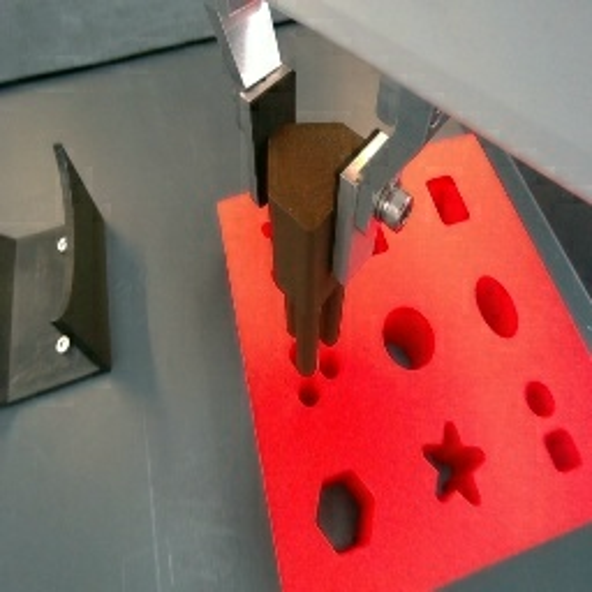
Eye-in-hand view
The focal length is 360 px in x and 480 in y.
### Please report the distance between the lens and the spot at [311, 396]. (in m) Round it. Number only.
0.25

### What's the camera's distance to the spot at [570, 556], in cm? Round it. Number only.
24

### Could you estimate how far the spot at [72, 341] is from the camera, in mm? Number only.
244

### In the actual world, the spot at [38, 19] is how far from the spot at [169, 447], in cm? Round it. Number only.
39

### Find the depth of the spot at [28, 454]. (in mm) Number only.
266

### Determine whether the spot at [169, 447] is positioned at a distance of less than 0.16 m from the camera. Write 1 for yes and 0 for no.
0

